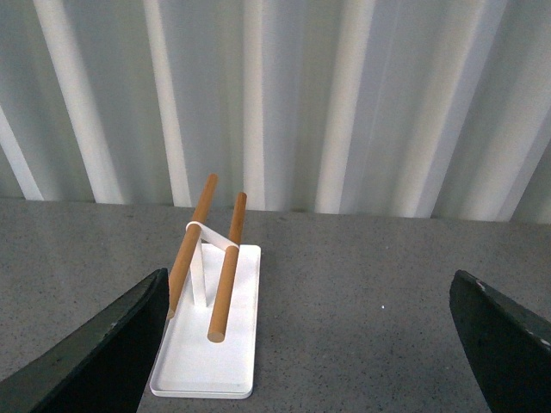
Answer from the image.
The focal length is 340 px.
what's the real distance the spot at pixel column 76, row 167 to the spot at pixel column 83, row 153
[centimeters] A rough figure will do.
8

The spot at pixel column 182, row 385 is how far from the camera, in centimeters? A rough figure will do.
37

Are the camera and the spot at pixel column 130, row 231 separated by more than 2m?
no

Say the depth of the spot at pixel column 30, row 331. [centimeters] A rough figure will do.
42

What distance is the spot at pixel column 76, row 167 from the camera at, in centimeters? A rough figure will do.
68

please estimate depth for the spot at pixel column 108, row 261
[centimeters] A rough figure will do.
54

